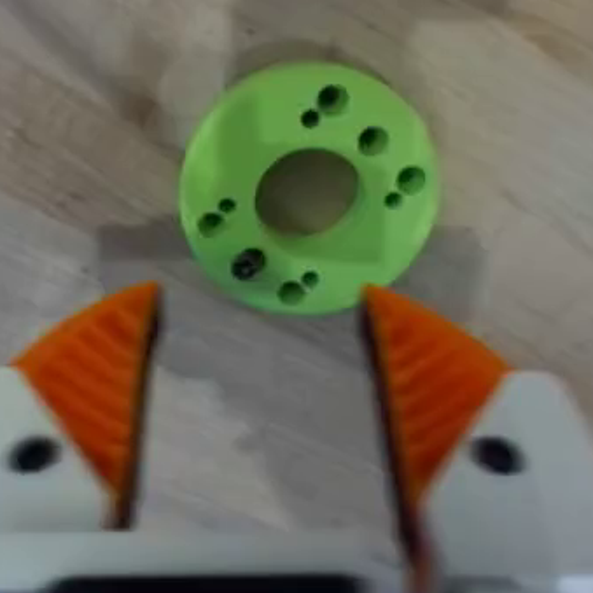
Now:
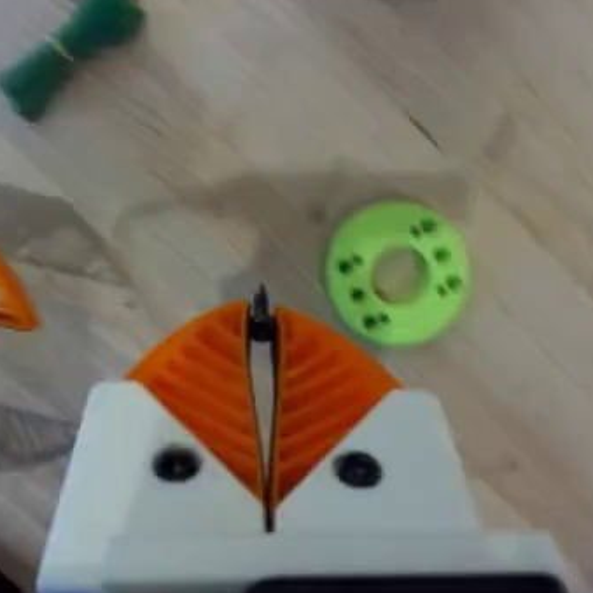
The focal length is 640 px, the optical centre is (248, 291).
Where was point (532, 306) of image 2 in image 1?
[560, 184]
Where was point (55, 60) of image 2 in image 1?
out of view
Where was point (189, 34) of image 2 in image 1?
out of view
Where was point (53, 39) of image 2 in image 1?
out of view
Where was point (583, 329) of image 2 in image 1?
out of view
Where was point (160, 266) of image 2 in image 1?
out of view
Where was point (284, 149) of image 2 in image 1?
out of view
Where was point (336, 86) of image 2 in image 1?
out of view
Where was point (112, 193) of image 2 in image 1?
out of view
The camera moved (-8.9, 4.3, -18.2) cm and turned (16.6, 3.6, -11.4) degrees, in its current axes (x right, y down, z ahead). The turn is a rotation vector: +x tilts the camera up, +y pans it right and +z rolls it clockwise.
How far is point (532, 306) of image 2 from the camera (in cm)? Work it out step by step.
In image 1: (560, 184)
Lens distortion: small
With the camera's turn undone = (560, 184) rotated by (-16.6, -3.6, 11.4) degrees = (510, 429)
Shift in y = 429 - 306 = 123 px
Pixels from centre = 429 - 291 = 138 px
Depth = (focal length × move down - pixels from centre × move ahead) / shift = (640 × 4.3 - 138 × (-18.2)) / 123 = (2752 - (-2511.6)) / 123 = 5263.6 / 123 = 42.8 cm
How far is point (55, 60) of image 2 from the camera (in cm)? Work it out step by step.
In image 1: out of view, so can't triangulate
Depth ≈ 36.8 cm
